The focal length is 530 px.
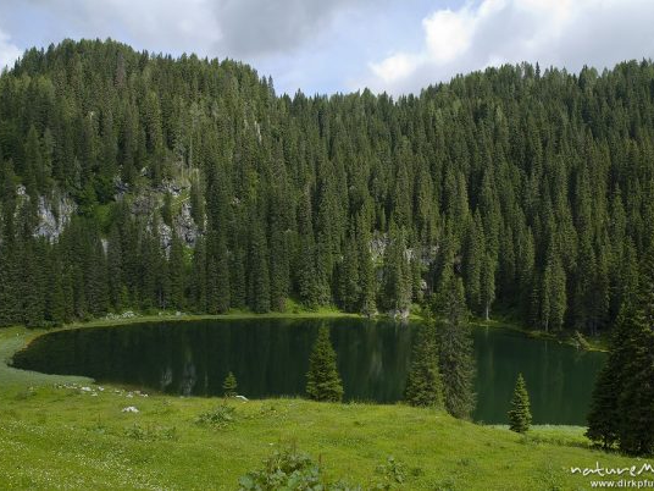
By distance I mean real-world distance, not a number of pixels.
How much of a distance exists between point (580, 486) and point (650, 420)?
789 inches

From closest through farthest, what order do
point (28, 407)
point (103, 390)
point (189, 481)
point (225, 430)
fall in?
point (189, 481) < point (225, 430) < point (28, 407) < point (103, 390)

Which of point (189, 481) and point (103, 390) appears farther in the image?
point (103, 390)

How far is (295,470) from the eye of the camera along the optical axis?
9919 mm

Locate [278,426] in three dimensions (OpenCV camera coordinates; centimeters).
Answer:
(-328, 1236, 3594)

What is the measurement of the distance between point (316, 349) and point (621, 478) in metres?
31.8

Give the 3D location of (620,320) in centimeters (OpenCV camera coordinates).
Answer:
(2515, 645, 4489)

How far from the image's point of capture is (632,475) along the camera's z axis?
24.2 m

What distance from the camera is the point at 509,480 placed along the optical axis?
990 inches

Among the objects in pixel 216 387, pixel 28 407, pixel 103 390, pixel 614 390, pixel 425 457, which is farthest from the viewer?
pixel 216 387

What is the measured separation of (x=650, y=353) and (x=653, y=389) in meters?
2.70

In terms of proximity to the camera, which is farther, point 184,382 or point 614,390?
point 184,382

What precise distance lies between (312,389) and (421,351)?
444 inches

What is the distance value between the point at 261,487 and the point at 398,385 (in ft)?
237

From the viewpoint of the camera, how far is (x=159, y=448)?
26.9 m

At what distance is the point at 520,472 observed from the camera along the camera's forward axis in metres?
26.6

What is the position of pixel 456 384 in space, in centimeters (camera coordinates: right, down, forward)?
(1412, 1507, 5708)

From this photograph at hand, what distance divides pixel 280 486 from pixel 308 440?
78.2 feet

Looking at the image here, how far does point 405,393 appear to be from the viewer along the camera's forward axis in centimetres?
5094

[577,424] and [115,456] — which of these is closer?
[115,456]

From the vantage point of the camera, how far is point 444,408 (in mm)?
50737

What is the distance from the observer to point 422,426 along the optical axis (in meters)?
35.3

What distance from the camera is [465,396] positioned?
187 feet
